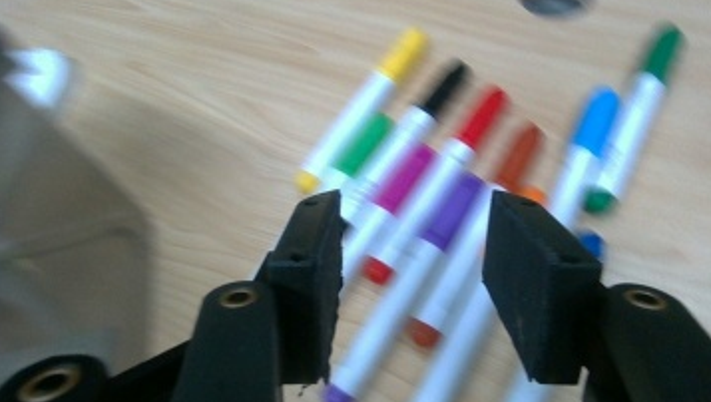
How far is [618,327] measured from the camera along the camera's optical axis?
2.49 inches

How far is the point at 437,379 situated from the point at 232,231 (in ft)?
0.465

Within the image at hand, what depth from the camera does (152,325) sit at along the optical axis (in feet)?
0.776

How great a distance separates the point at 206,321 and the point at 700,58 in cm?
31.3

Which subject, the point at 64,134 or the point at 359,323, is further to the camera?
the point at 64,134

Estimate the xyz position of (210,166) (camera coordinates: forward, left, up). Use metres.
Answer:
(0.282, 0.093, 0.022)

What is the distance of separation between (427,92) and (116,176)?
211 millimetres

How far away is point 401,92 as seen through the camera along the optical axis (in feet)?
0.923

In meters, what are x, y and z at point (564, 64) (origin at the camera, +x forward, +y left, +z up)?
(0.268, -0.132, 0.086)

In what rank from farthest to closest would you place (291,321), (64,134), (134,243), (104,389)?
(64,134), (134,243), (291,321), (104,389)

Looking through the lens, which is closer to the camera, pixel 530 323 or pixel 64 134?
pixel 530 323

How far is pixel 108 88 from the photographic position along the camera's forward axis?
0.337 metres

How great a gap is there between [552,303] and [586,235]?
14.8 centimetres

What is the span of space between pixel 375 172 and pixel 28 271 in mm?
221

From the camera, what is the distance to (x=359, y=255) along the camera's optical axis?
220 mm

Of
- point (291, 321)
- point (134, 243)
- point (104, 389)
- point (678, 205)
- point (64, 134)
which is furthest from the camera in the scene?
point (64, 134)

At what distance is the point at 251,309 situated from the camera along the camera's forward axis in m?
0.070

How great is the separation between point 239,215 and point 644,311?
225mm

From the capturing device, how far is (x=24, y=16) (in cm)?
40.5

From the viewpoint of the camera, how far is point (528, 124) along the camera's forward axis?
0.235 meters

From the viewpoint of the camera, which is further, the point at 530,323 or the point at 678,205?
the point at 678,205

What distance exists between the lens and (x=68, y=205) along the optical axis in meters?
0.288

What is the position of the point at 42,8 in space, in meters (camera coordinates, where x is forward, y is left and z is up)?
(0.406, 0.285, 0.175)
